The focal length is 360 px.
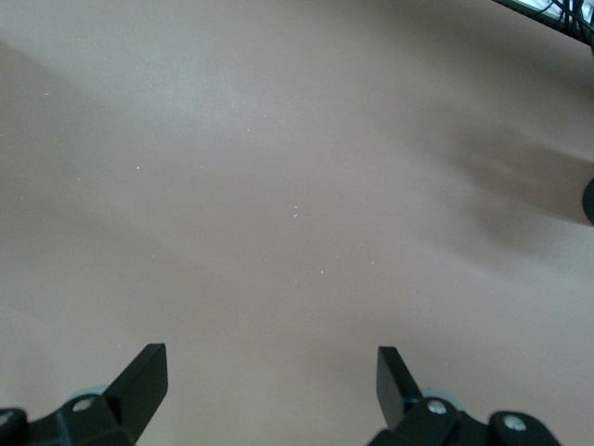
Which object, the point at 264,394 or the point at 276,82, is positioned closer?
the point at 276,82

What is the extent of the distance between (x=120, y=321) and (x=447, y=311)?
1.813ft

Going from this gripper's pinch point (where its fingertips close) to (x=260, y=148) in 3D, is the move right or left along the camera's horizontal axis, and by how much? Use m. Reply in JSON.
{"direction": "left", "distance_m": 0.052}

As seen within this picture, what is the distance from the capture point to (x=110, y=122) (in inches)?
22.88

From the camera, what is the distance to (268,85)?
0.569 m

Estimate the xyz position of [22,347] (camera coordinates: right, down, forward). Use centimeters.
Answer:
(-48.1, 21.5, 61.9)

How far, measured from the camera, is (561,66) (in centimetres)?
55.3

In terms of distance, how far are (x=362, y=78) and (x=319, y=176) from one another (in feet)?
0.547

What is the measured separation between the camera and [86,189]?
59.1 centimetres

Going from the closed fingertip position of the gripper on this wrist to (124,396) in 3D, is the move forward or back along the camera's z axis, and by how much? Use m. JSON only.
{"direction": "back", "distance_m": 0.050}

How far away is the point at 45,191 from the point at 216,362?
40.6 centimetres

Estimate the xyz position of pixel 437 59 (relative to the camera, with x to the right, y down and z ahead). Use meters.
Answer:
(0.217, -0.257, 0.558)

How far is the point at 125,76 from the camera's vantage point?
0.574 metres

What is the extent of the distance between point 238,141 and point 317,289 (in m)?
0.273

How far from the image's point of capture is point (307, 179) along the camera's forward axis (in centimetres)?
58.0

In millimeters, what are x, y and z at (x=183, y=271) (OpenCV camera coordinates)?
(-194, 79, 599)

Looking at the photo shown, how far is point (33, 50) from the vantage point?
574 millimetres

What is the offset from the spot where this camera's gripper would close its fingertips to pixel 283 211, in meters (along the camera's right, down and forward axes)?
(-0.015, -0.081, 0.422)

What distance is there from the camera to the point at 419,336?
0.597 metres

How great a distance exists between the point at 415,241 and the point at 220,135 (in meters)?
0.359

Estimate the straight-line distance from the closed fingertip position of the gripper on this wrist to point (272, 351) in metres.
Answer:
0.471

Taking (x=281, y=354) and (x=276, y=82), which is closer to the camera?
(x=276, y=82)

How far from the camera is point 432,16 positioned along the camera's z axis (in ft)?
1.814

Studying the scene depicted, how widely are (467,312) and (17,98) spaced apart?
819mm

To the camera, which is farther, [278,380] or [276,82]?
[278,380]
